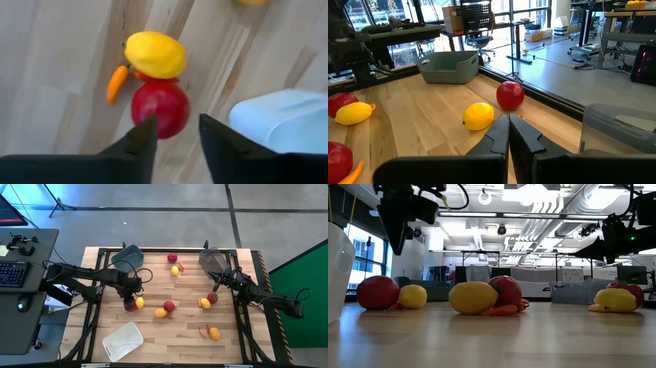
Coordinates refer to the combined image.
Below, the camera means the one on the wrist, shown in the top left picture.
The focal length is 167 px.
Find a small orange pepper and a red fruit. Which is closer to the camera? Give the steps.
Small orange pepper: at (117, 84), depth ≈ 19.4 cm
Red fruit: at (159, 109), depth ≈ 17.0 cm
Comparison: 17.0 < 19.4
Closer: red fruit
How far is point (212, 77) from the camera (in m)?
0.23
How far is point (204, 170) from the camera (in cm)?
27.3
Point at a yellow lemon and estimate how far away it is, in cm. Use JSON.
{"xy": [154, 53], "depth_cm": 16.2}
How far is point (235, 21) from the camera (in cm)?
21.4
